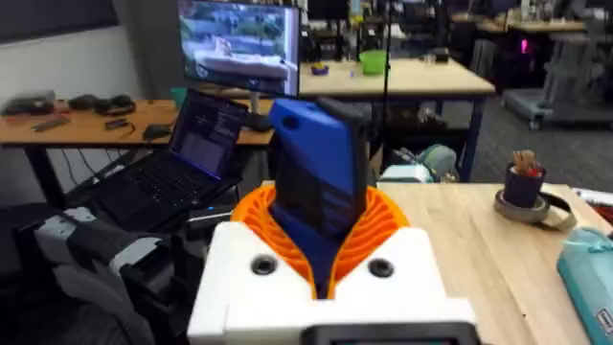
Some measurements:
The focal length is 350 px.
Question: In this picture, how far from the camera is the point at (60, 171) (cm)?
Answer: Looking through the camera, the point at (60, 171) is about 244 cm away.

Question: Please give distance of the point at (20, 44) from the point at (160, 200). (in cm)
Answer: The direct distance between the point at (20, 44) and the point at (160, 200) works out to 201 cm.

Question: Compare the point at (506, 28) with the point at (488, 311): which one is closer to the camera?
Answer: Of the point at (506, 28) and the point at (488, 311), the lower depth value goes to the point at (488, 311).

